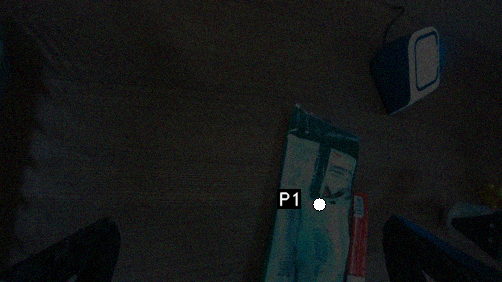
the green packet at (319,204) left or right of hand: Right.
